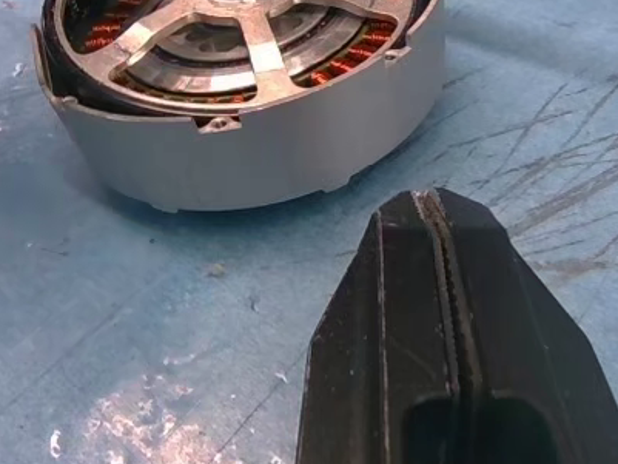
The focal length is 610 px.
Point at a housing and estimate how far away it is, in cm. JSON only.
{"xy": [235, 133], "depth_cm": 11.6}
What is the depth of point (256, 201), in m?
0.128
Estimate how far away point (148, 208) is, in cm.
14.6
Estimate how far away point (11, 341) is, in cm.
12.3
